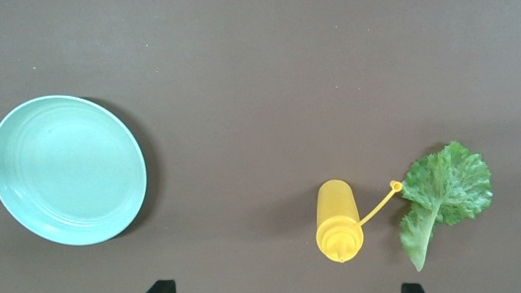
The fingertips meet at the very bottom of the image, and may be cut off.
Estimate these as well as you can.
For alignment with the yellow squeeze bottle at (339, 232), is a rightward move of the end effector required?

yes

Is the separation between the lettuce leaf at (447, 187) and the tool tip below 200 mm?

no

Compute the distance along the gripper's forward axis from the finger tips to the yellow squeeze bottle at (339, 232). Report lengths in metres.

0.203

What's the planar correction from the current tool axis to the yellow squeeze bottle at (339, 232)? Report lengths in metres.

0.035 right / 0.041 down

